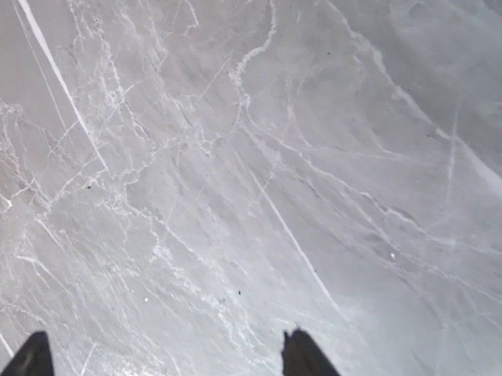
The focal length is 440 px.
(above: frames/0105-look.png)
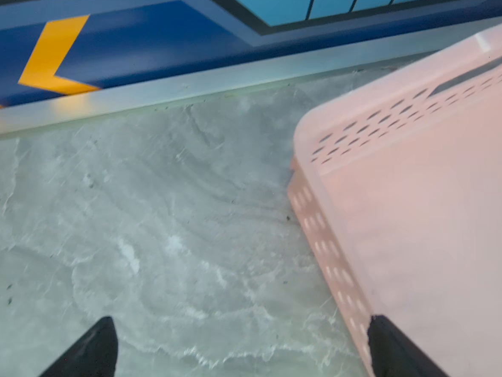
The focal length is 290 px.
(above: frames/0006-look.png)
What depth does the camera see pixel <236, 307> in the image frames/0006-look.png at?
195 mm

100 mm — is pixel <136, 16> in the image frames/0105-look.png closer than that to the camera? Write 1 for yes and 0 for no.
0

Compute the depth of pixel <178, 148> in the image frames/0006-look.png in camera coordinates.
216 mm

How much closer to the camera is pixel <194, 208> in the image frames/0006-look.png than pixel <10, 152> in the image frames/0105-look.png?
40 mm

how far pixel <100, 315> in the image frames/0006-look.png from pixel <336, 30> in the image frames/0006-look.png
272 mm

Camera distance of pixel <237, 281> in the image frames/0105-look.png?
216 mm

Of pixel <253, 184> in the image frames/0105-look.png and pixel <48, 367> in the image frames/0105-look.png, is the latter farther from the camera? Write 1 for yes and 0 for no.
0

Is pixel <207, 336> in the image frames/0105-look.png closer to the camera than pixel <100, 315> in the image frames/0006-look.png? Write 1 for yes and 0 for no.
0

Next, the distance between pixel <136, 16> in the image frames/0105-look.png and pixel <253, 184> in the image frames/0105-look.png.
105 mm

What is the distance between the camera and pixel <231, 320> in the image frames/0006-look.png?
193 mm

